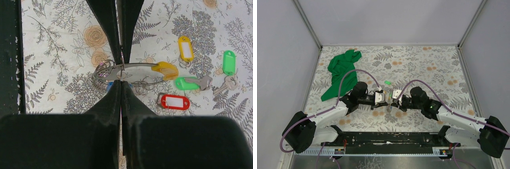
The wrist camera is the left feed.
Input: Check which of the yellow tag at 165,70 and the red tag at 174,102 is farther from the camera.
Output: red tag
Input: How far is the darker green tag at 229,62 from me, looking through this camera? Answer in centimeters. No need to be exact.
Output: 31
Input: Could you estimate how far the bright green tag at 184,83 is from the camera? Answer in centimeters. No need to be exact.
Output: 28
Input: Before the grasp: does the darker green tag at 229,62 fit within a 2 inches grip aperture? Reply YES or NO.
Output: YES
